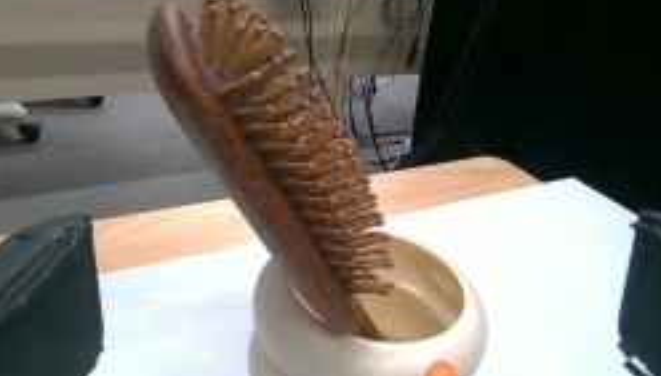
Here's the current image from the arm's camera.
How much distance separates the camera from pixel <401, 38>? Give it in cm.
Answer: Its depth is about 171.9cm.
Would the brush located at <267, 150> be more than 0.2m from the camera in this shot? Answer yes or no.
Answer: no
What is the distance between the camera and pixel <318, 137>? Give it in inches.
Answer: The depth is 6.9in.
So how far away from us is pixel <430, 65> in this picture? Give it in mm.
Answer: 1511mm or so.
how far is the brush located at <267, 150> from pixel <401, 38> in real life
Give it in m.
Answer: Roughly 1.625m.
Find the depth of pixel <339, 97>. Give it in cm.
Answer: The camera is 172.1cm from pixel <339, 97>.
